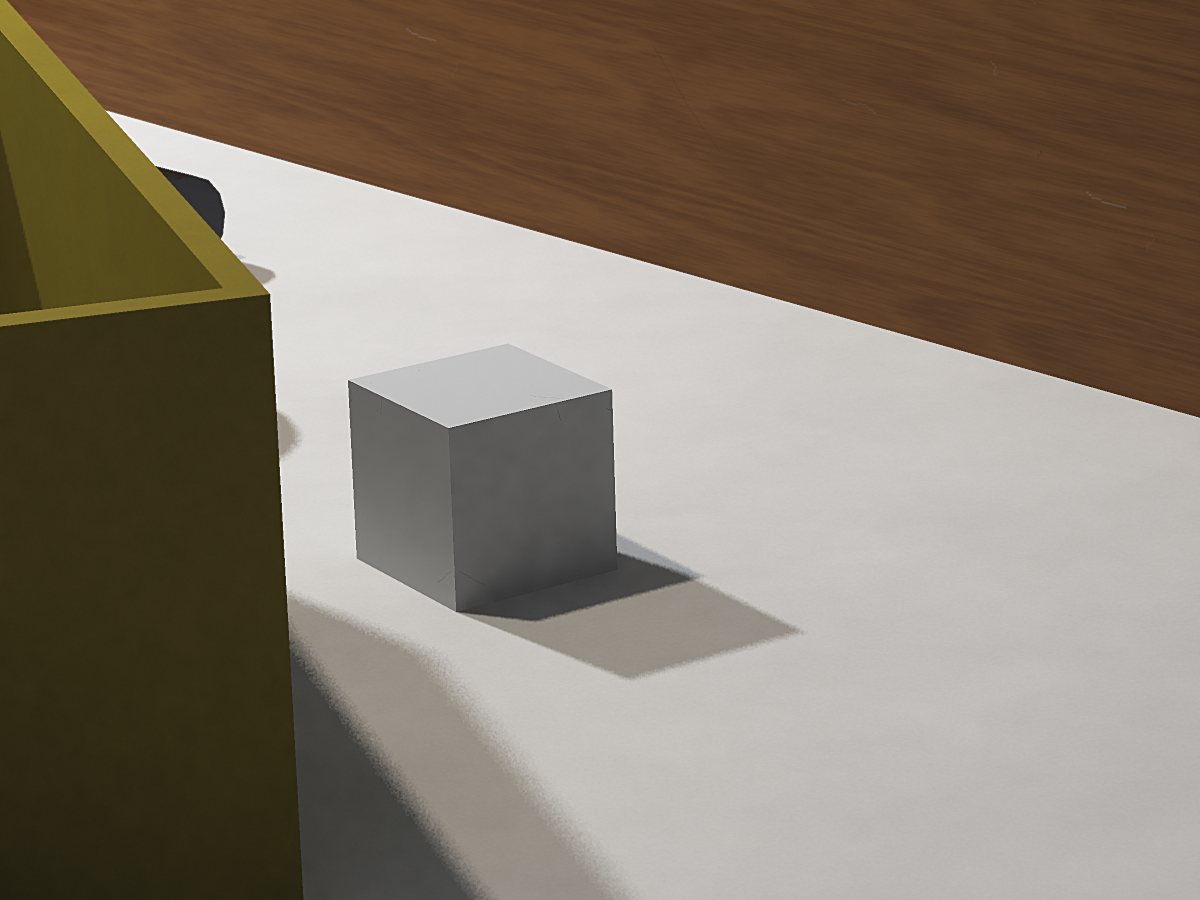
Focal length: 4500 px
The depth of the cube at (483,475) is 96.6 cm.
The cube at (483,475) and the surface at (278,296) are 24.2 cm apart.
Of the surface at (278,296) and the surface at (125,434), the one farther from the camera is the surface at (278,296).
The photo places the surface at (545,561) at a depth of 98.1 cm.
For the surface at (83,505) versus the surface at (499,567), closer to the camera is the surface at (83,505).
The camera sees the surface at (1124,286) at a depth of 108.7 cm.
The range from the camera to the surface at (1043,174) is 109.8 cm.
